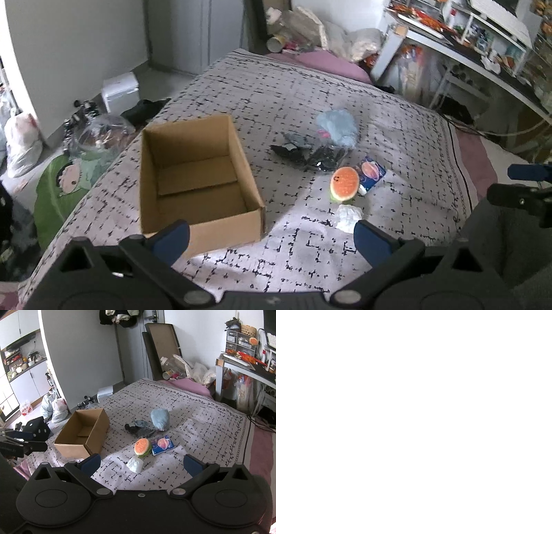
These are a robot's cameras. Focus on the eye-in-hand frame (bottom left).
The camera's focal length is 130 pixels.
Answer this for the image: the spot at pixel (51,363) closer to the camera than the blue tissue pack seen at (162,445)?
No.

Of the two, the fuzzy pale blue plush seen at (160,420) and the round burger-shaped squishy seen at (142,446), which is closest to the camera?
The round burger-shaped squishy.

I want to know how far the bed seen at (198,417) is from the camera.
Around 52.7 cm.

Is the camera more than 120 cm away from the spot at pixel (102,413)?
No.

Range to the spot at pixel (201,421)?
Around 50.7 cm.

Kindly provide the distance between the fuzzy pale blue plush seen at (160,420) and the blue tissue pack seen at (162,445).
Around 9.9 cm.

